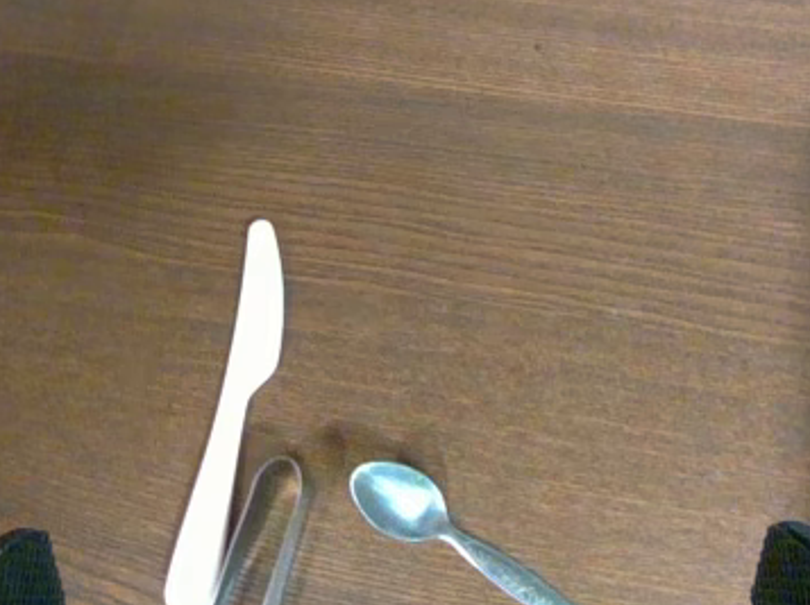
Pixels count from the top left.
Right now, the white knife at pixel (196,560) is 248 mm from the gripper tips.
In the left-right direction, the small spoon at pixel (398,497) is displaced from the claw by 6 mm left.
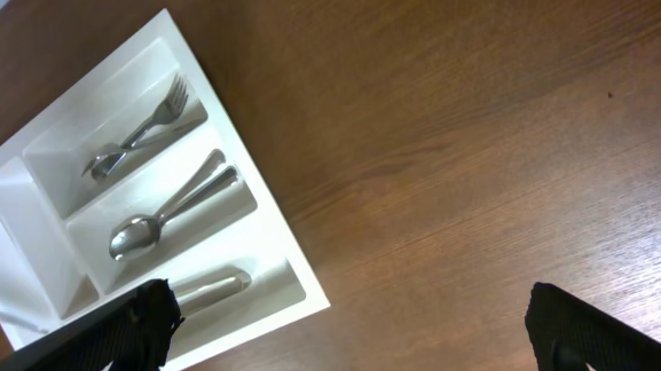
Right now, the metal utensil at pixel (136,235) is 433 mm from the gripper tips.
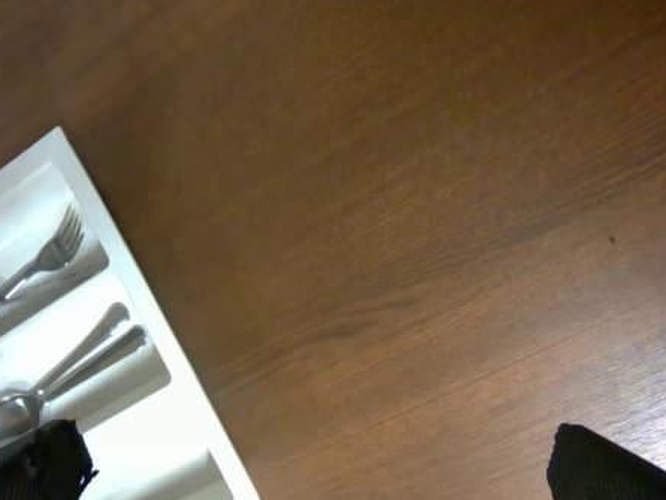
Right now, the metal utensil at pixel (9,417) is 446 mm from the gripper tips.
